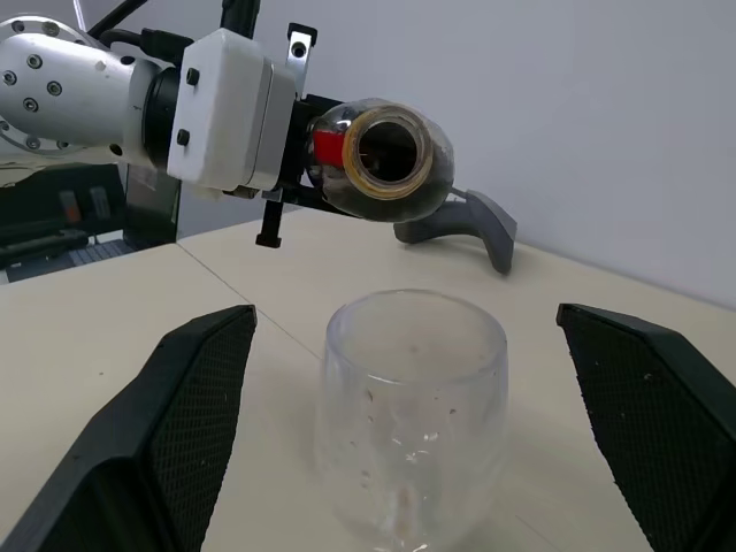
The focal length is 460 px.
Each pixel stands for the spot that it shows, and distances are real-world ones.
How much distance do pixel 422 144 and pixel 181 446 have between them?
0.12 m

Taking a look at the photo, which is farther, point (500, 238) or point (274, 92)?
point (500, 238)

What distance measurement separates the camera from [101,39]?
0.668 ft

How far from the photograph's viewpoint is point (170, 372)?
0.07m

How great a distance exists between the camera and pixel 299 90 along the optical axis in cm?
18.9

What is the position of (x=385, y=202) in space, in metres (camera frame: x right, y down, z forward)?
(0.009, -0.026, 0.164)

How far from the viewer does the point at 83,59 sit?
0.18 m

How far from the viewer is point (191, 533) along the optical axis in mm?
67

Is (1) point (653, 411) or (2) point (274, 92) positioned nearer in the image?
(1) point (653, 411)

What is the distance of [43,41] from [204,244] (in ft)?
1.66

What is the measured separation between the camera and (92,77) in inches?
6.99

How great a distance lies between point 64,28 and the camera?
17.8 cm

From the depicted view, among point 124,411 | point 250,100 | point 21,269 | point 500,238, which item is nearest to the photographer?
point 124,411

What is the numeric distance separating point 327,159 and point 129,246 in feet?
3.02

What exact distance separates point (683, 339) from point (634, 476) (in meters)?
0.02

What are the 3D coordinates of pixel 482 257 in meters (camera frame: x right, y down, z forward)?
(0.164, -0.025, 0.618)

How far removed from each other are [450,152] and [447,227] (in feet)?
1.53

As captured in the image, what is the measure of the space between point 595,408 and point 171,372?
78mm

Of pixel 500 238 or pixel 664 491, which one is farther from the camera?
pixel 500 238

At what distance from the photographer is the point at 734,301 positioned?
0.50 meters

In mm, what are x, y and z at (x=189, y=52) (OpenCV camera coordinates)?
(-58, -74, 149)

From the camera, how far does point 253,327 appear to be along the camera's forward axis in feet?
0.33

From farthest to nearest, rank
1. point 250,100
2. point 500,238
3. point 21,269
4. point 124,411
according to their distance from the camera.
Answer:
1. point 21,269
2. point 500,238
3. point 250,100
4. point 124,411
